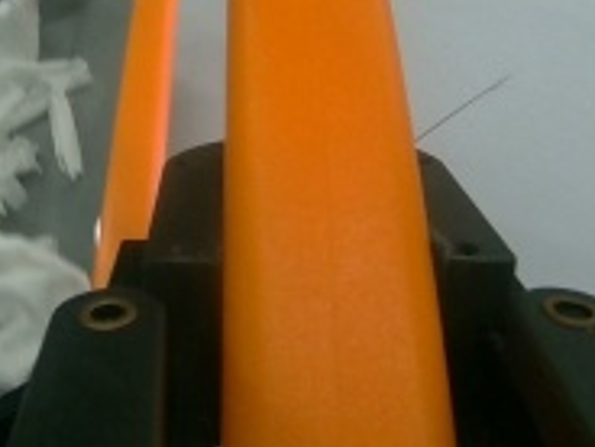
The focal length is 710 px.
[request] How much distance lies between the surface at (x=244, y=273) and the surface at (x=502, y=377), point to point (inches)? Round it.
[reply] 1 inch
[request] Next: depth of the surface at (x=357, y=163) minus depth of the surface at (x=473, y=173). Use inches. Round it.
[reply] -7 inches
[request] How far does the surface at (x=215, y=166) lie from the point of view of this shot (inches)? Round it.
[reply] 4 inches
